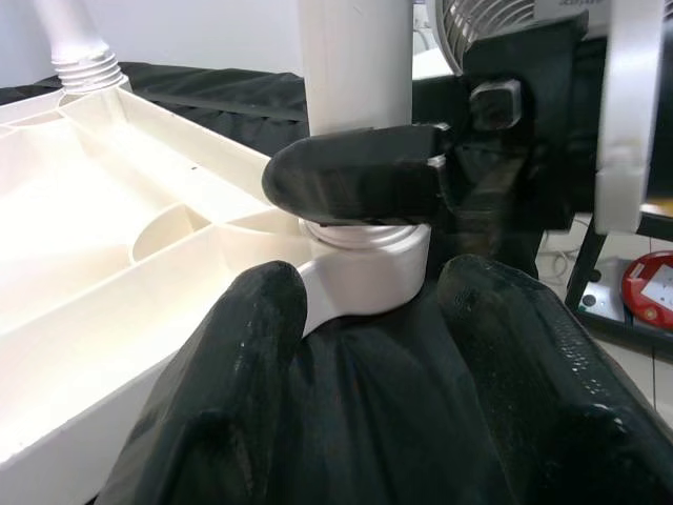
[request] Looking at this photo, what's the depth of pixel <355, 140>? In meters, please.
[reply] 0.107m
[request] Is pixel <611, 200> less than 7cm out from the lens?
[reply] no
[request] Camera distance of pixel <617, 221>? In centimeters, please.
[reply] 9.8cm
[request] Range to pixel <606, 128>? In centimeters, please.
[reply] 8.8cm
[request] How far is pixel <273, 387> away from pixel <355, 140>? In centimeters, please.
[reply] 6.5cm
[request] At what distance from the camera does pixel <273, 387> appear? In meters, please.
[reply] 0.069m
